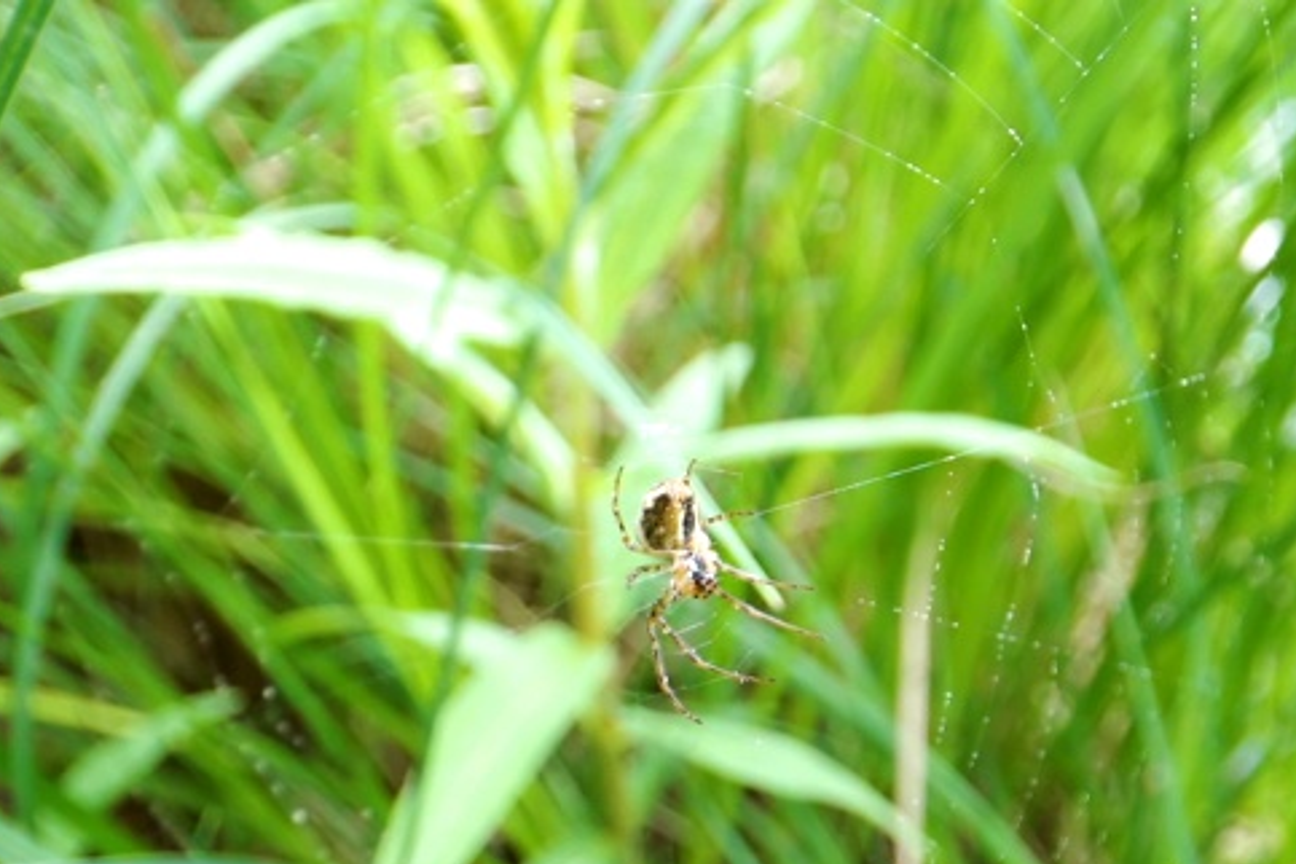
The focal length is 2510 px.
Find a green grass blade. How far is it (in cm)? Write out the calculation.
Pixel: (766, 763)
Edges: (623, 712), (916, 830)
Size in pixels = sqrt((916 - 623)**2 + (830 - 712)**2) = 316 px
Real size ~ 3.3 cm
Depth = focal length * real size / size in pixels = 2510 * 3.3 / 316 = 26.2 cm
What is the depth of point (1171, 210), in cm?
27.6
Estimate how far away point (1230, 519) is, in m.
0.28
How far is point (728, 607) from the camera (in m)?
0.29
